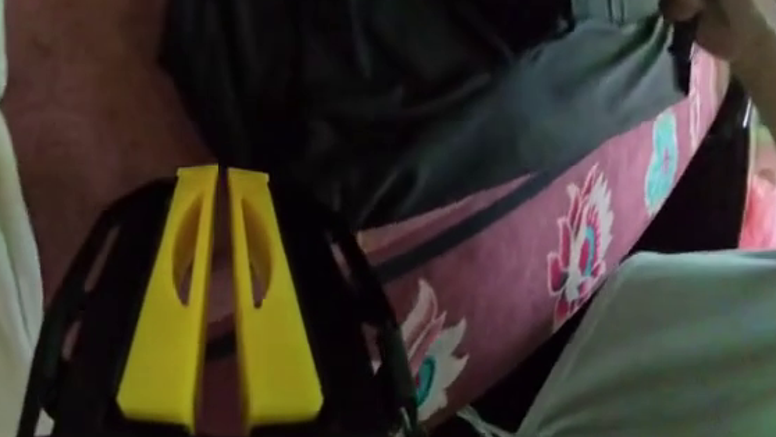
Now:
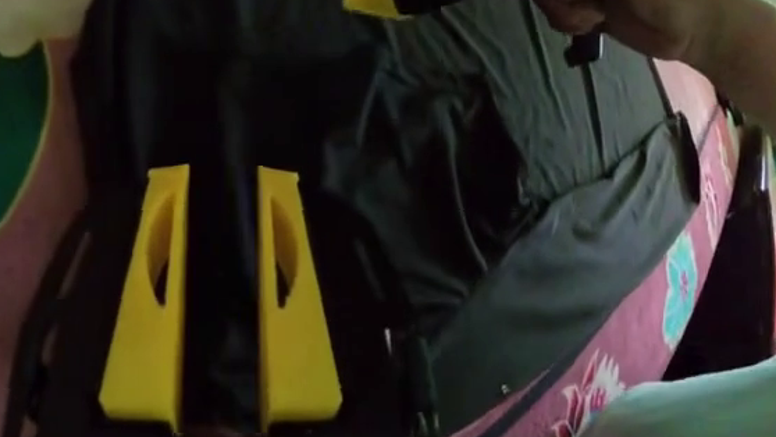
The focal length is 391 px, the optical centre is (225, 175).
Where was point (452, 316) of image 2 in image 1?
[486, 62]
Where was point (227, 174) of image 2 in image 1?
out of view
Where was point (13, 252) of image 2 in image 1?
out of view
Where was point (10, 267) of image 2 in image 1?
out of view
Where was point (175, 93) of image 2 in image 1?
out of view
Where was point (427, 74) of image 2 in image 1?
out of view
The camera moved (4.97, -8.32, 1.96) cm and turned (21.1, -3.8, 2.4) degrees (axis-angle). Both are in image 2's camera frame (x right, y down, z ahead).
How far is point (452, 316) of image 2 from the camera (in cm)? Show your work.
Same point in image 1: (486, 62)
Lens distortion: too large to triangulate
Estimated depth ≈ 19.9 cm
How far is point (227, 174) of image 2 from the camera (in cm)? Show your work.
Same point in image 1: out of view, so can't triangulate
Estimated depth ≈ 20.1 cm
